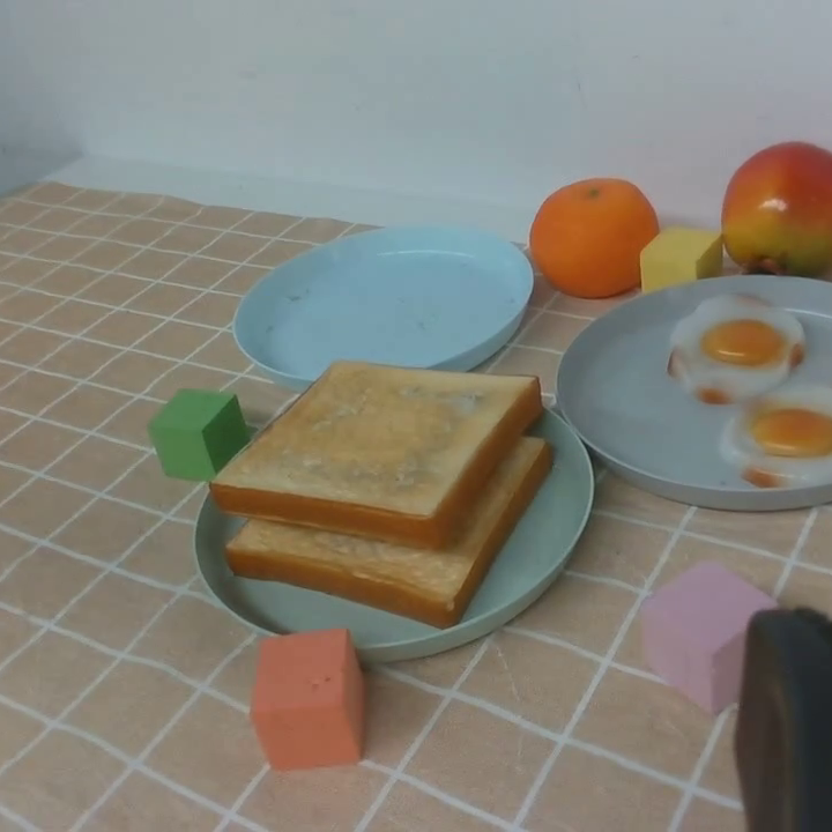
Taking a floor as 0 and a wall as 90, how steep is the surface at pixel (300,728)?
about 88 degrees
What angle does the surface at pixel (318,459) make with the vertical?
about 85 degrees
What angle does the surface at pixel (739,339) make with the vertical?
about 84 degrees
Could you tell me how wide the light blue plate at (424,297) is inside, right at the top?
about 0.166 m
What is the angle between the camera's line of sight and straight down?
about 55 degrees
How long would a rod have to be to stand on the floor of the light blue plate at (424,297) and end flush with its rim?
about 0.018 m
